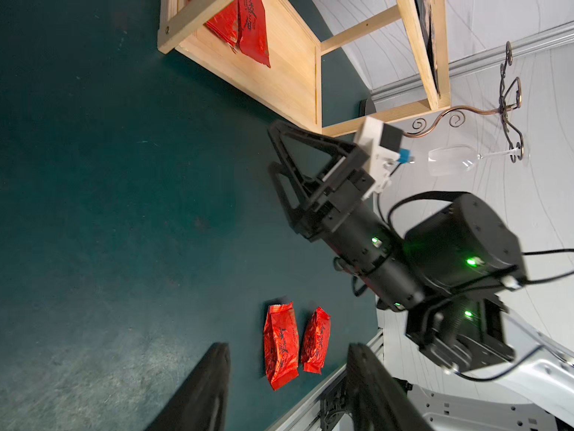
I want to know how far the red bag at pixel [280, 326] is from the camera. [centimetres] 35.0 centimetres
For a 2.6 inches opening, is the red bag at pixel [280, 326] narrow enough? yes
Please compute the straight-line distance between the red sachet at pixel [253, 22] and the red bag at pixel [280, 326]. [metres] 0.362 metres
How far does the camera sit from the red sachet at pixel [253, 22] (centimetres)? 29.1 centimetres
